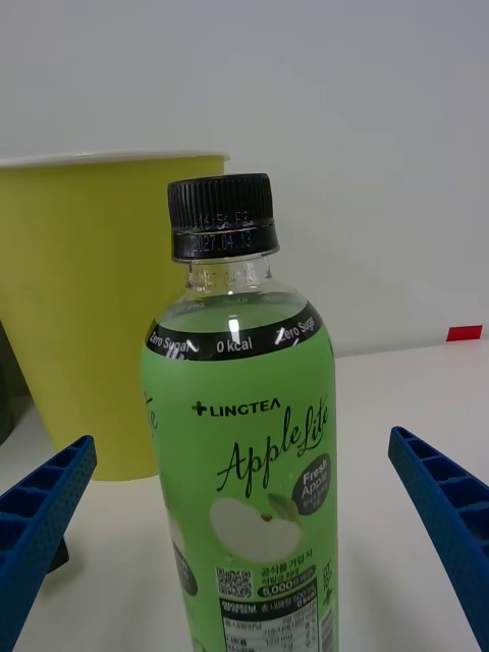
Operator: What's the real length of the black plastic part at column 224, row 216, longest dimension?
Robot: That's around 2.9 centimeters.
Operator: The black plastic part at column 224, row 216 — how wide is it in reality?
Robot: Just about 2.0 centimeters.
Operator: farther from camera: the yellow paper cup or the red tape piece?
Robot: That would be the red tape piece.
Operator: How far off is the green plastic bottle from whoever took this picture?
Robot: That's 10.3 centimeters.
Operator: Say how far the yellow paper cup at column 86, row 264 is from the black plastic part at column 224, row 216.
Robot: Just about 16.3 centimeters.
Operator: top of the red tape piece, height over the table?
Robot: It reaches 1.6 centimeters.
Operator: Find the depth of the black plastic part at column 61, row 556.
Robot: Approximately 21.0 centimeters.
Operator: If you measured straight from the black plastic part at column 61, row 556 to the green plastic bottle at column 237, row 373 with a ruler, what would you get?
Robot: Somewhere around 18.1 centimeters.
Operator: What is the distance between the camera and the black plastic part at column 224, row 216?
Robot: 10.4 centimeters, roughly.
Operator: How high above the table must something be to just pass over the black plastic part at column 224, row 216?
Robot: It reaches 20.6 centimeters.
